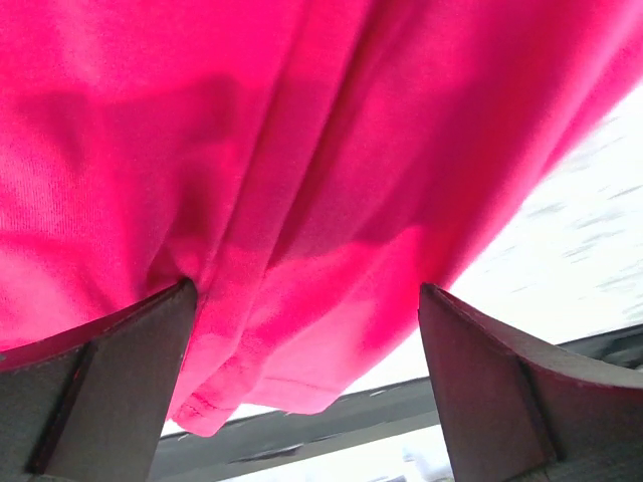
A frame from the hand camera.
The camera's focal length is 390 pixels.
> i need the depth for the point at (618, 50)
Reply in plain English.
About 106 mm.
> I want to know how far the point at (307, 356) is from the camera. Reply in plain English.
I'd estimate 185 mm.
> Which one is more distant from the lens: the point at (219, 367) or the point at (213, 41)? Reply in plain English.
The point at (219, 367) is more distant.
> Does the gap between the lens and the point at (404, 350) exceed 100 mm? Yes or no?
Yes.
